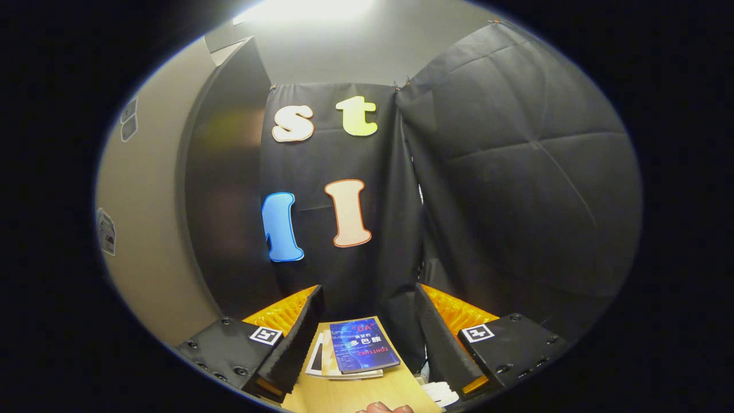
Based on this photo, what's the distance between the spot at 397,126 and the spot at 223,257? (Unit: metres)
My estimate is 0.923m.

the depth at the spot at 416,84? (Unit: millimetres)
Close to 668mm.

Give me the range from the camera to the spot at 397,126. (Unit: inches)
Close to 33.0in.

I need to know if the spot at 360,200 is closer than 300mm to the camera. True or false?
false

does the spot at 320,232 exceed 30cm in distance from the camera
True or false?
true

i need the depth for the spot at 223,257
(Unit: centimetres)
Roughly 25.2cm.

